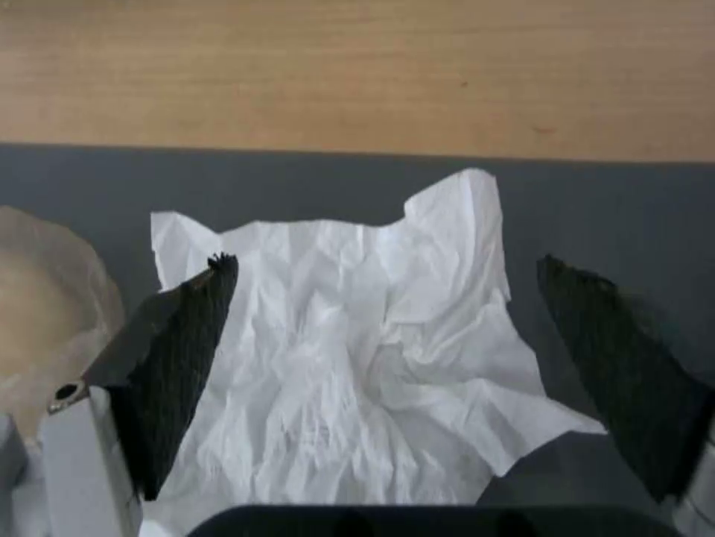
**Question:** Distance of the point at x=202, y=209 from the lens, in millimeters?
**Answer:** Approximately 203 mm.

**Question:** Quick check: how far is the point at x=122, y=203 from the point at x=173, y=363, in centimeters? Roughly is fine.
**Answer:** Approximately 16 cm.

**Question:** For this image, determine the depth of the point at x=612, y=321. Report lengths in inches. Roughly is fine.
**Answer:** Approximately 4 in.

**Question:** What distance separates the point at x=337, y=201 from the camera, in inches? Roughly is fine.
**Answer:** Approximately 8 in.

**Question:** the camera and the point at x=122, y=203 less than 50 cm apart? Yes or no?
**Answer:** Yes.

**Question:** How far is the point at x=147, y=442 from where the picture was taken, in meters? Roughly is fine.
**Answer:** Approximately 0.07 m.

